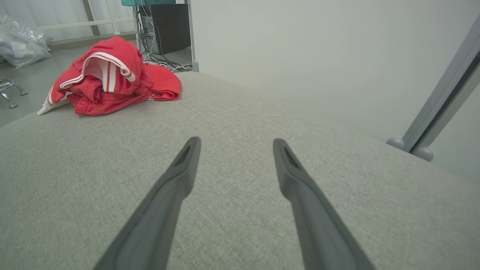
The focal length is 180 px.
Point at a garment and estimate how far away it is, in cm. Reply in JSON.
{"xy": [107, 81], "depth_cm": 29.2}
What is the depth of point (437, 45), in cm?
38.0
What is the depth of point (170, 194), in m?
0.071
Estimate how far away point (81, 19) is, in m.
1.797
